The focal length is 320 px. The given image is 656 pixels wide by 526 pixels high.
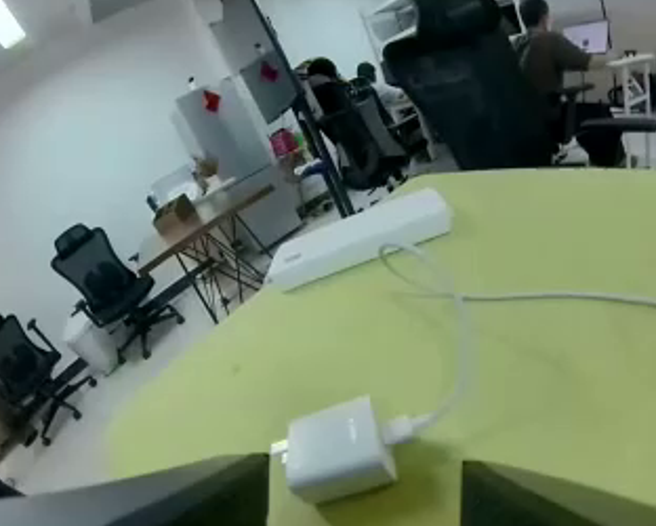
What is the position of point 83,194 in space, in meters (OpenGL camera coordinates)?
(-2.195, 0.653, -2.521)

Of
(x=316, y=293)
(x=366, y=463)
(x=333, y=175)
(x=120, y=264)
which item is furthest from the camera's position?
(x=120, y=264)

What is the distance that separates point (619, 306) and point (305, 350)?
0.245 m

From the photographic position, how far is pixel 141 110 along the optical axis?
266.1 cm

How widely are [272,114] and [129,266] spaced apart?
6.454 feet

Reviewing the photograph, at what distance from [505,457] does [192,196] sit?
90.99 inches

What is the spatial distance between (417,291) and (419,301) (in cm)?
1.5

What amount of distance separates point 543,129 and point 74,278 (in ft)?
10.121

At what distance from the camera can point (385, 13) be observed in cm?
371.5

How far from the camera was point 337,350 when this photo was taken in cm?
25.0

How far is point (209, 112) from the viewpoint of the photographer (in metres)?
2.470

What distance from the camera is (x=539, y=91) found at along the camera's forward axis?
4.626 ft

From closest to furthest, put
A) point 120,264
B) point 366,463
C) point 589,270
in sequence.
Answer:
point 366,463 → point 589,270 → point 120,264

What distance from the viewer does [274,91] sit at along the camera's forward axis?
5.370 feet

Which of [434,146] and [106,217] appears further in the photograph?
[434,146]

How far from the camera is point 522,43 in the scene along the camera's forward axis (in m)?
1.418

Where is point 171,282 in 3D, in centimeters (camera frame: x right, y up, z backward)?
(-162.0, -18.0, -314.8)

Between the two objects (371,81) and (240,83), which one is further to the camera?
(371,81)

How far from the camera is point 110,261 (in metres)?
2.460

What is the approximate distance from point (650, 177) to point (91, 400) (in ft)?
10.140

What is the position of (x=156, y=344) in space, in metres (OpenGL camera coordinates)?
(-1.397, -0.622, -2.380)

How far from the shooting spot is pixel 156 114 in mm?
2733

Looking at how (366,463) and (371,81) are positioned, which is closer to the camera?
(366,463)
